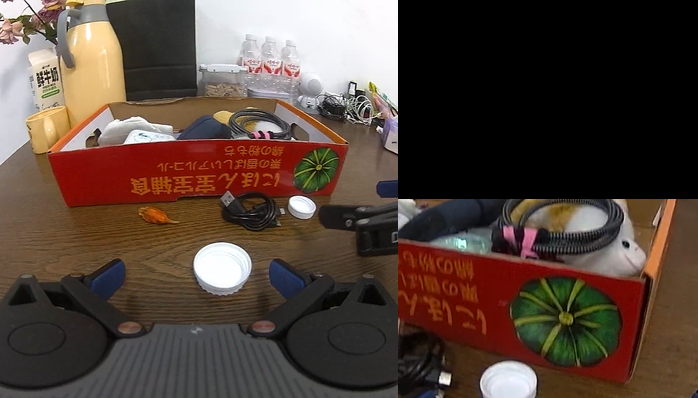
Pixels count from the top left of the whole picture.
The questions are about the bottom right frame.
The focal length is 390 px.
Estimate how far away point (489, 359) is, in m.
0.229
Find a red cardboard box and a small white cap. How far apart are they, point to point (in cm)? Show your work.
Red cardboard box: at (438, 283), depth ≈ 21.1 cm
Small white cap: at (509, 387), depth ≈ 20.0 cm
Offset across the image ≈ 7.0 cm
Depth offset = 21.1 - 20.0 = 1.1 cm
Distance = sqrt(offset across the image^2 + depth offset^2) = sqrt(7.0^2 + 1.1^2) = 7.1 cm
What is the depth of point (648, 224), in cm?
38.9
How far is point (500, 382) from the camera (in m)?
0.202
